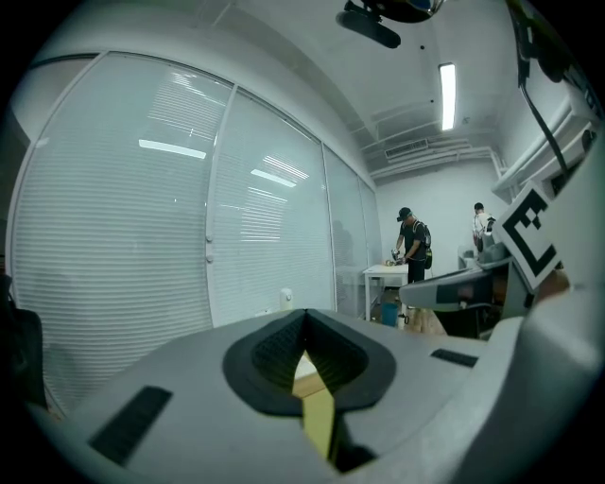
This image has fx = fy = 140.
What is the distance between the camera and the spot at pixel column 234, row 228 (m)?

around 0.725 m

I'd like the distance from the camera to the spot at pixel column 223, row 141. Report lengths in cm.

around 68.2 cm

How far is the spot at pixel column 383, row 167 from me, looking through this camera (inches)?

around 103.4 in

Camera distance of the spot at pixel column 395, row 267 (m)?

around 1.782 m

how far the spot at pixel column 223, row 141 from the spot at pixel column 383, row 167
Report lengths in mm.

around 3080 mm

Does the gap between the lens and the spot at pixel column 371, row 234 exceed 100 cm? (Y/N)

Y

